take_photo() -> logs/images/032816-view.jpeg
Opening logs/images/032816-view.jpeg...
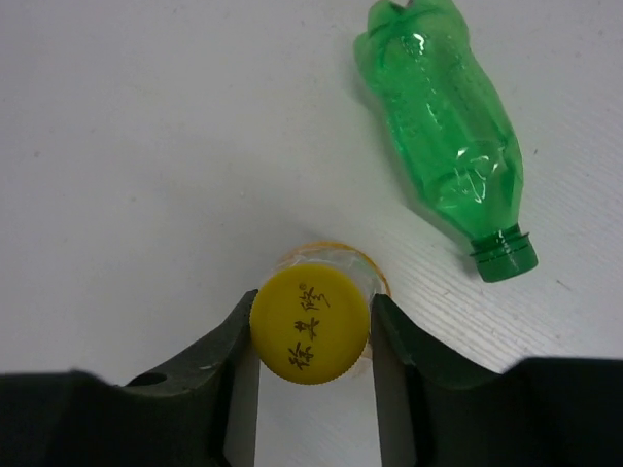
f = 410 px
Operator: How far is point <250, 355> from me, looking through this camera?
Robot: roughly 8.9 cm
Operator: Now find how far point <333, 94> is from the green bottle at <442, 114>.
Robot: roughly 8.3 cm
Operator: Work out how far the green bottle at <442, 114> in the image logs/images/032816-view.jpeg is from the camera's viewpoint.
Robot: roughly 20.9 cm
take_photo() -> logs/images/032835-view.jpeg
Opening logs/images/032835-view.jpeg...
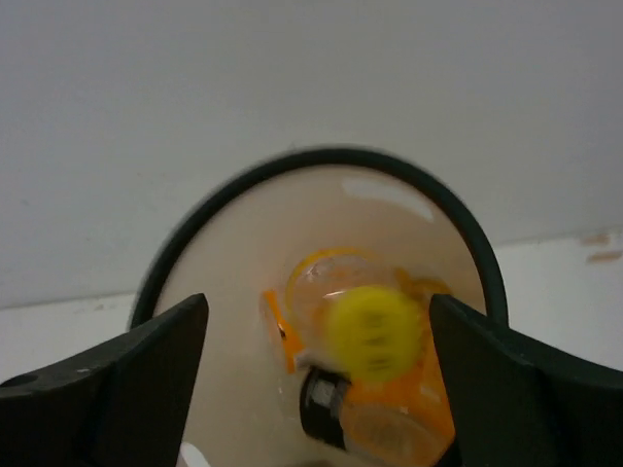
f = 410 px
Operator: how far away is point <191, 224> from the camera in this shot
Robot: roughly 25.3 cm
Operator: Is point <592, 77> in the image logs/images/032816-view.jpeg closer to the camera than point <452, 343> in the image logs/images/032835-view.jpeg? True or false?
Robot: false
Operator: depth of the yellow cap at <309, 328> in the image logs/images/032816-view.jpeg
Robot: roughly 10.8 cm
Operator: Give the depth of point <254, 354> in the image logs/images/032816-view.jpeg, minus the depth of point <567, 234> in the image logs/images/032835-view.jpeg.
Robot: -30.1 cm
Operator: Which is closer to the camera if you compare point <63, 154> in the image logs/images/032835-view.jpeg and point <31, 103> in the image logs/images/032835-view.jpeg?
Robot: point <31, 103> in the image logs/images/032835-view.jpeg
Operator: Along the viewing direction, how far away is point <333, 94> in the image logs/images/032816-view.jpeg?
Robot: roughly 26.6 cm
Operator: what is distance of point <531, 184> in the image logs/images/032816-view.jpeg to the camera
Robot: roughly 24.0 cm
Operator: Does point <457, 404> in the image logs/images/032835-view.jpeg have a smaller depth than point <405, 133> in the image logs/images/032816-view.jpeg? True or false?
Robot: true
